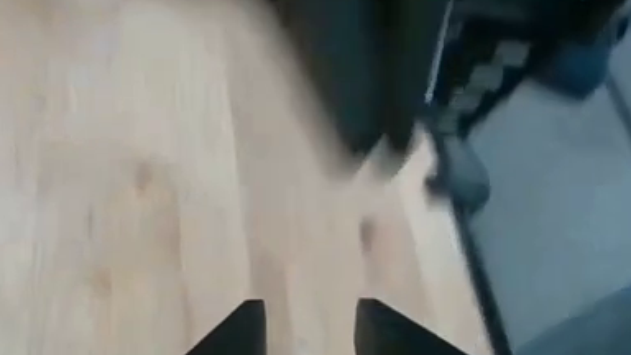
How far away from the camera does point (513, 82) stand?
0.71 meters

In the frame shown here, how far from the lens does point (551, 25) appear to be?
0.66 metres

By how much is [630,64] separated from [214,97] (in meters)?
2.50

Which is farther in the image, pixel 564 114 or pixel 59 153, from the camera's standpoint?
pixel 564 114

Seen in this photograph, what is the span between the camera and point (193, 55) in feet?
1.47

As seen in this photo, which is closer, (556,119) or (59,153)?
(59,153)

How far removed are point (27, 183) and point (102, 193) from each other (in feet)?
0.16

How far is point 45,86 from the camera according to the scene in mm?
377

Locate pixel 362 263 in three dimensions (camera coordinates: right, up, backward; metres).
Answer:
(0.034, -0.066, -0.404)

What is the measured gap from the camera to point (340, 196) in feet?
1.41

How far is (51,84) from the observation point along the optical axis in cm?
38.0

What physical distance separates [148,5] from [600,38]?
20.90 inches

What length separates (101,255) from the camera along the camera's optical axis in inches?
12.94

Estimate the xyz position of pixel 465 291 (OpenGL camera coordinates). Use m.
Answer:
(0.117, -0.091, -0.428)

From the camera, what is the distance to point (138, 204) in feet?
1.17

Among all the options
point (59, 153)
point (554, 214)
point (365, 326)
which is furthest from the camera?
point (554, 214)

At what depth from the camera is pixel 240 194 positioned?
395 millimetres

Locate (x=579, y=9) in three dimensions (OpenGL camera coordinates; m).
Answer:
(0.298, 0.190, -0.658)

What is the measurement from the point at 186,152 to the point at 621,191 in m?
1.97

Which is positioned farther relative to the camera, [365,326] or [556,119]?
[556,119]

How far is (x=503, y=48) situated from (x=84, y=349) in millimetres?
569

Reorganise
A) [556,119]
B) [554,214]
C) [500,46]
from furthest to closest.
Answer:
[556,119] → [554,214] → [500,46]

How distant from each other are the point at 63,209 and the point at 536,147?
183.5 cm
